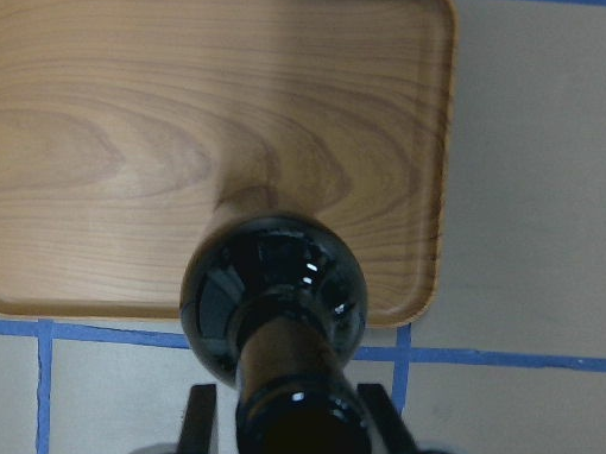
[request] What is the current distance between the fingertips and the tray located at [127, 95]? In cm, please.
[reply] about 24.9 centimetres
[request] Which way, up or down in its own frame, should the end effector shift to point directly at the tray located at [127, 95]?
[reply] up
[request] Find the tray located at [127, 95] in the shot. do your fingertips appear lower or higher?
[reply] lower
